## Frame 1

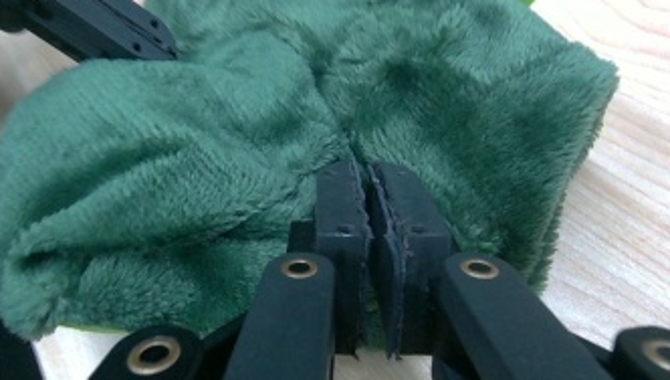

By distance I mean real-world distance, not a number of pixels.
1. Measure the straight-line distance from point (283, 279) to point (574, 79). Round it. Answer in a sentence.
The vector from point (283, 279) to point (574, 79) has a length of 7 centimetres.
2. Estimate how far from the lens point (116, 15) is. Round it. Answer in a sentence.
The z-distance from the camera to point (116, 15) is 15 centimetres.
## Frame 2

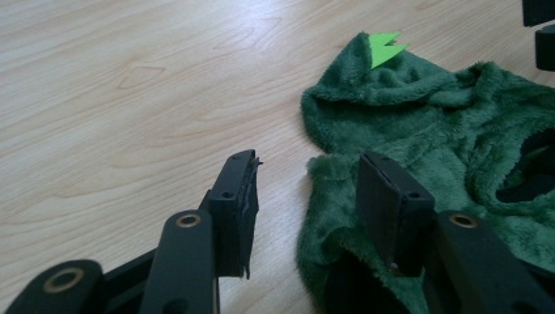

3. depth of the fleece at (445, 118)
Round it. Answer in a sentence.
Judging by eye, the fleece at (445, 118) is 16 centimetres from the camera.
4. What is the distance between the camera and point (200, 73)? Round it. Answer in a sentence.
The estimated depth of point (200, 73) from the camera is 19 centimetres.
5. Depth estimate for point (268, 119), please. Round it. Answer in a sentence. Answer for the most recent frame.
From the lens, point (268, 119) is about 18 centimetres away.
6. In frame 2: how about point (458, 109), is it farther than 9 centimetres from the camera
Yes
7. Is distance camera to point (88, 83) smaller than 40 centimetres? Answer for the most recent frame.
Yes
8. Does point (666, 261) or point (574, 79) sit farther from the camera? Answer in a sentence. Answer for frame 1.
Of point (666, 261) and point (574, 79), the camera is farther from point (666, 261).
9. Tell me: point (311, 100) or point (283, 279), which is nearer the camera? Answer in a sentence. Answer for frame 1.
Comparing point (311, 100) with point (283, 279), the nearer to the camera is point (283, 279).
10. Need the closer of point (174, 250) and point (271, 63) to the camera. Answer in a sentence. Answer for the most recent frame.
Weighing point (174, 250) against point (271, 63) for camera distance, the nearer is point (174, 250).
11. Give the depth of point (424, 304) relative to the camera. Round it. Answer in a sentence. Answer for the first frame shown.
The camera's distance to point (424, 304) comes out to 8 centimetres.
